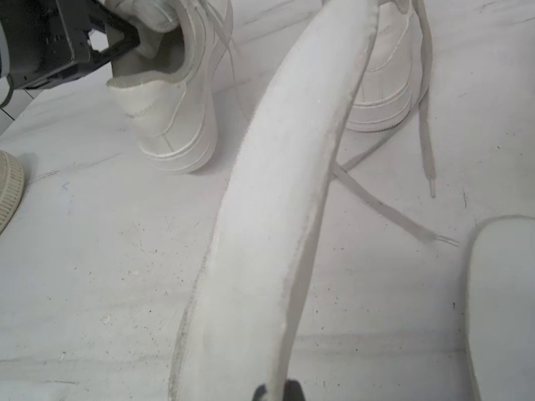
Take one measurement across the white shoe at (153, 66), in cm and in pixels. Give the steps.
Physical span ≈ 9.5 cm
Opposite edges: (111, 66), (216, 66)
Apparent span = 216 - 111 = 105 px
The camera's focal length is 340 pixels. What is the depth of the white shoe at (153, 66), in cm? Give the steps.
Distance from the camera = focal length · physical span / apparent span = 340 · 9.5 / 105 = 30.8 cm
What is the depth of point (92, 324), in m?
0.33
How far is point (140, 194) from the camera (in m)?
0.41
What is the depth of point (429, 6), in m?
0.44
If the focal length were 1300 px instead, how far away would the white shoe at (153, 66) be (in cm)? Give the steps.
Distance from the camera = focal length · physical span / apparent span = 1300 · 9.5 / 105 = 117.6 cm
